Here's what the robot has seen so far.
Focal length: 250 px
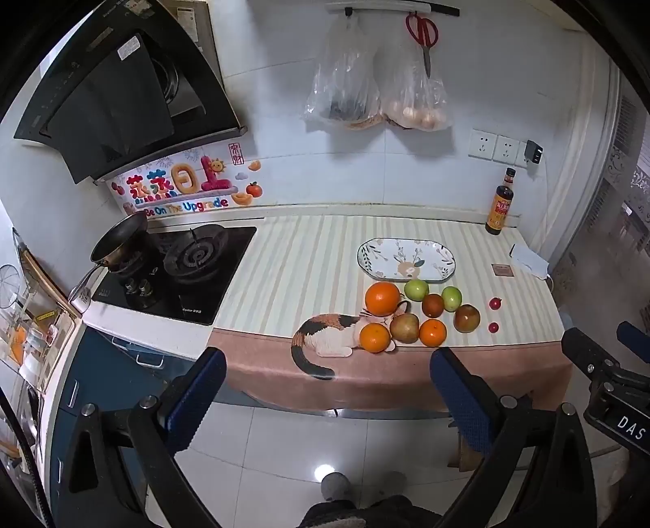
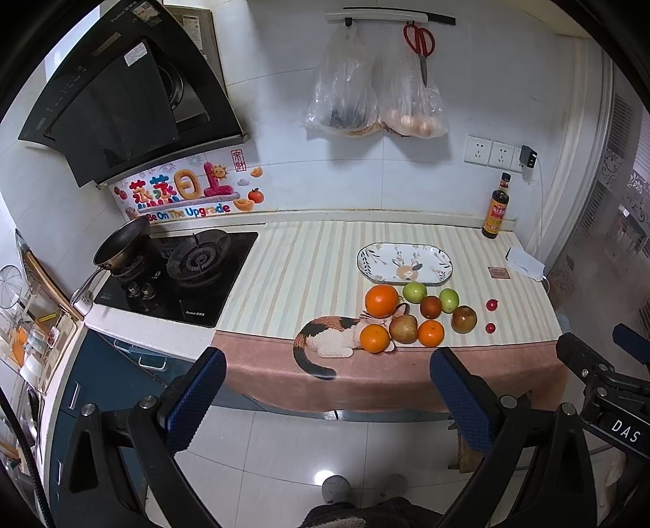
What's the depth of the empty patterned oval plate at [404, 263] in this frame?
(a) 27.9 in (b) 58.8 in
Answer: a
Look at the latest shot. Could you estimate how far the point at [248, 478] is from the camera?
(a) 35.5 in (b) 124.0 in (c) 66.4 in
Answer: a
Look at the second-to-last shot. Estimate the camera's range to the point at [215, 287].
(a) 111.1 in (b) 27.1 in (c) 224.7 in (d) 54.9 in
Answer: b
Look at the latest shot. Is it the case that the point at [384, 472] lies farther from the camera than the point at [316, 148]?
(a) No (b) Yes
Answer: b
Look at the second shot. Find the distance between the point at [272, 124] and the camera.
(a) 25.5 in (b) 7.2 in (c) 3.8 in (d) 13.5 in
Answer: a
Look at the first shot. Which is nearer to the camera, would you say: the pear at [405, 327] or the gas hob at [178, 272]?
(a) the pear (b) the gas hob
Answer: a
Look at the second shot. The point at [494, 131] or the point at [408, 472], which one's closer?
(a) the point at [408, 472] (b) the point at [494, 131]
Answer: b
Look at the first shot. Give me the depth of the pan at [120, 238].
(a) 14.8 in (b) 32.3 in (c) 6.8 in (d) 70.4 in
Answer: b
